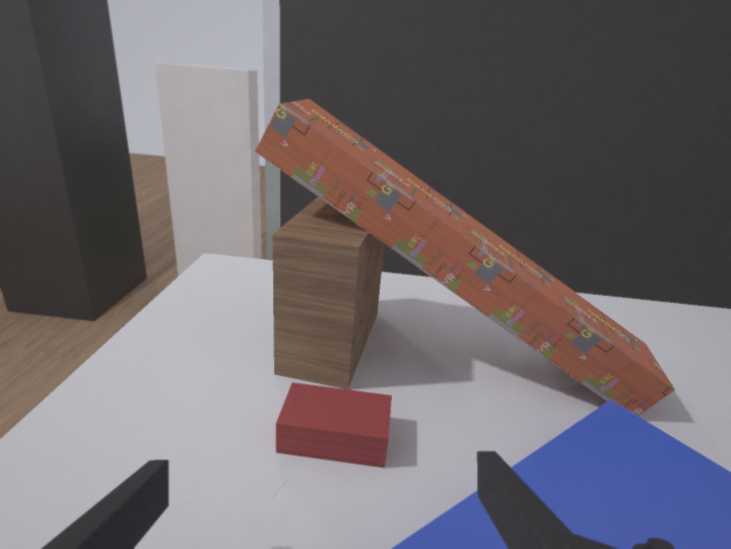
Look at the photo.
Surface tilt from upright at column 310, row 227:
90 deg
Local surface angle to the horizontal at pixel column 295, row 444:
90 deg
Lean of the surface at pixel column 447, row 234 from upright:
0 deg
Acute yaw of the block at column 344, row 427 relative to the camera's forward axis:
86 deg
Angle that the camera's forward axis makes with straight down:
65 deg
